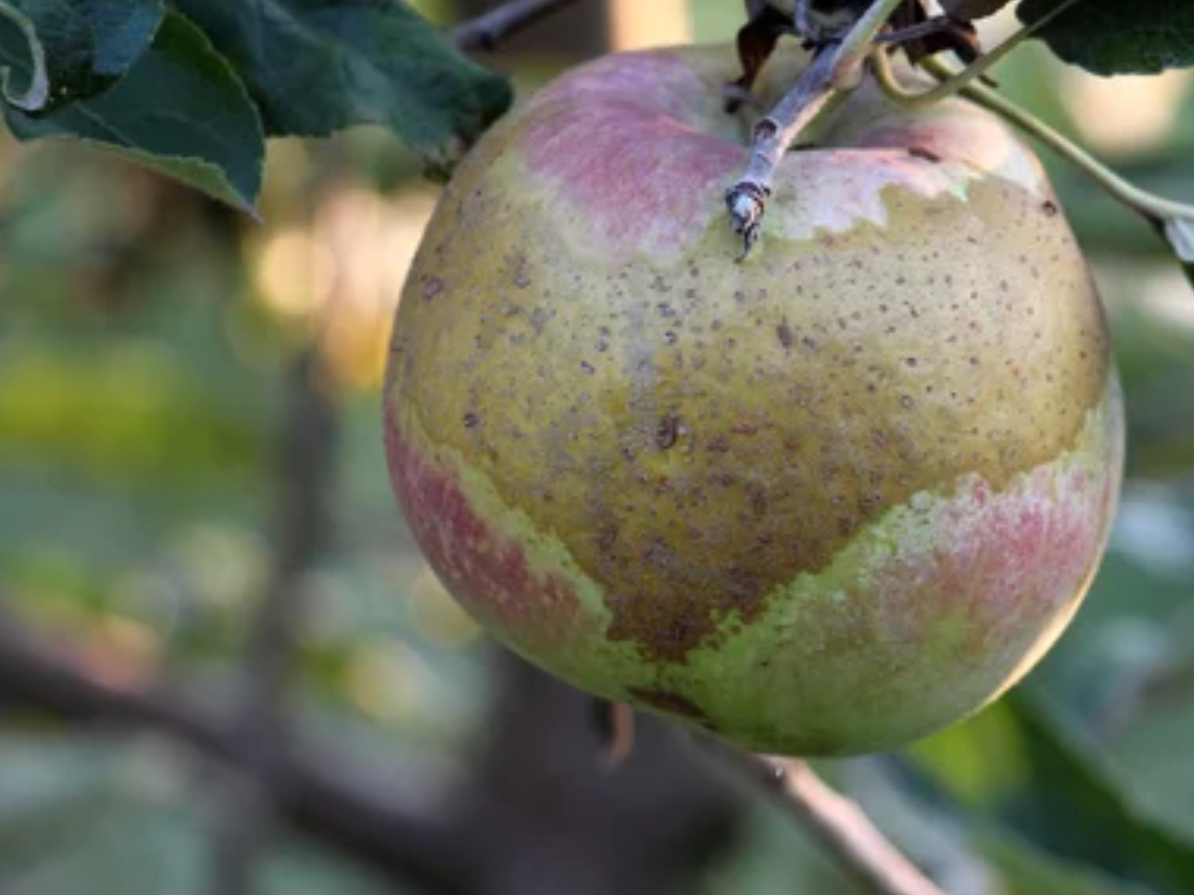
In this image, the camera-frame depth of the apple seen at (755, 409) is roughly 33.3 cm.
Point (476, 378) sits 34.2 cm from the camera.
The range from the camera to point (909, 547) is 34.1 cm.
